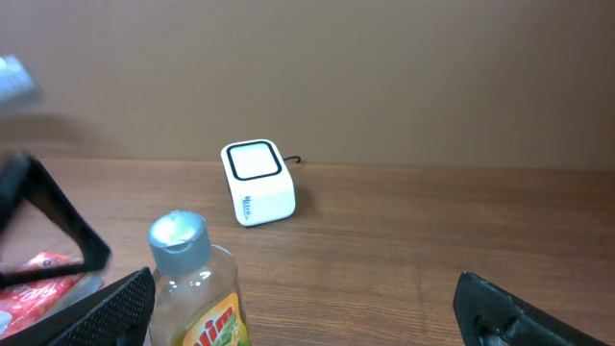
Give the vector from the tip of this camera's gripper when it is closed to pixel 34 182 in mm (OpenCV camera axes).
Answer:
(-131, -30, 55)

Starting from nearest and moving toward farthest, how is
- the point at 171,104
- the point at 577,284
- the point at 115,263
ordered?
1. the point at 577,284
2. the point at 115,263
3. the point at 171,104

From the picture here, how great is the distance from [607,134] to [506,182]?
0.187 metres

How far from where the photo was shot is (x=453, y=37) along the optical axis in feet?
1.650

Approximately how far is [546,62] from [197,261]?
1.967 ft

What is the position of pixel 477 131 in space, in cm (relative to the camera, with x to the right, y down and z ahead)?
(31.4, -7.5, 56.3)

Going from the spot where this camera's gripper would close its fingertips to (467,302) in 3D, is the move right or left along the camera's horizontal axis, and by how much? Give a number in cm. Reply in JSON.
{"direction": "right", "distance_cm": 4.7}

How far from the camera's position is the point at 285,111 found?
602mm

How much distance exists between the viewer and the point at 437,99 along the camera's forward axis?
1.802 feet

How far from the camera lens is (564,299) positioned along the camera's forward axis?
1.036 feet

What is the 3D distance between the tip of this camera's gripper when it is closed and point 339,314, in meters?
0.242

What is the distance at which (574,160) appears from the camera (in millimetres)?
559

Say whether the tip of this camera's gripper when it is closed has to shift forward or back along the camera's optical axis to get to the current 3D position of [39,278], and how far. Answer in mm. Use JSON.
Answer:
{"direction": "forward", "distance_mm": 64}

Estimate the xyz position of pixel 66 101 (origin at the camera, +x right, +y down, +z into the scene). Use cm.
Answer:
(-51.4, -15.4, 66.8)

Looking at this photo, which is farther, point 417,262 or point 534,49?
point 534,49

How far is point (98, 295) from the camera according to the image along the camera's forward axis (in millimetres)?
75

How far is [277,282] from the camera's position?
35.2cm

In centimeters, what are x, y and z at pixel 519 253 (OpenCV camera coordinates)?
(26.4, 9.9, 37.9)

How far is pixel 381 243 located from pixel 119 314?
1.200 feet

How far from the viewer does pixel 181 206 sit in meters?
0.511

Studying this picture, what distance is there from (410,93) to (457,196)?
19.5cm

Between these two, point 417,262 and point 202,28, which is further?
point 202,28

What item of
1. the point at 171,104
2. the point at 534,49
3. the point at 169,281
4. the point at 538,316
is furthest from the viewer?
the point at 171,104

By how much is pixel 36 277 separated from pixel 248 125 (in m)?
0.494

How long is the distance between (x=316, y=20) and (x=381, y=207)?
1.073 ft

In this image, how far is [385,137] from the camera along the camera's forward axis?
59.5 centimetres
